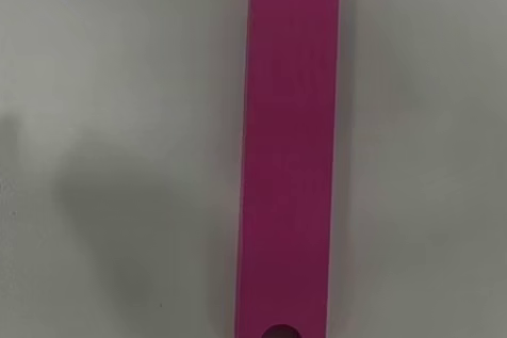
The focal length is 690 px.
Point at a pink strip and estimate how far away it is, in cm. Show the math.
Position in the image: (299, 270)
Edges: (245, 101), (335, 105)
Span in pixels = √((335 − 245)² + (105 − 101)²) = 90 px
True span ≈ 1.8 cm
Depth = focal length × true span ÷ span in pixels = 690 × 1.8 ÷ 90 = 13.8 cm
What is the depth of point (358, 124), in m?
0.149
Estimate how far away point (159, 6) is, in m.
0.151
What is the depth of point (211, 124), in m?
0.150
